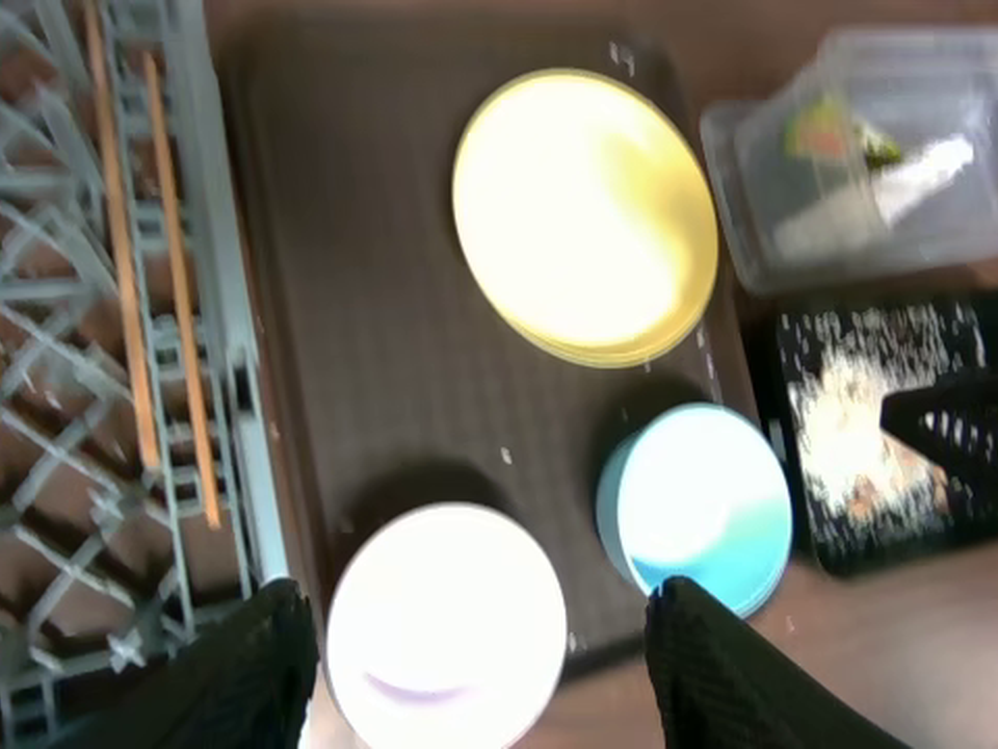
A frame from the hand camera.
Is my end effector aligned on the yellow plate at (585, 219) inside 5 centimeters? No
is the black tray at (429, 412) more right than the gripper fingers No
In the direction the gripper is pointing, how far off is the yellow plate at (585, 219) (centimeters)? Something like 37 centimeters.
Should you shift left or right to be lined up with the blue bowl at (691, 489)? Right.
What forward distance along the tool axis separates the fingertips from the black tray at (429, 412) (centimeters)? Roughly 26 centimeters ahead of the tips.
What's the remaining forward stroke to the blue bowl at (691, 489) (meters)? About 0.29 meters along the axis.
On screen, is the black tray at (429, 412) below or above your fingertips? The black tray at (429, 412) appears above the fingertips in the picture.
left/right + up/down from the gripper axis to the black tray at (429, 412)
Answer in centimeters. Move 2 centimeters left and 12 centimeters down.
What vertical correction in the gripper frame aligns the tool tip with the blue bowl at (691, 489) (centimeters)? Move 18 centimeters down.
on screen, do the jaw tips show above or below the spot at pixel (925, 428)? The jaw tips appear below the spot at pixel (925, 428) in the image.
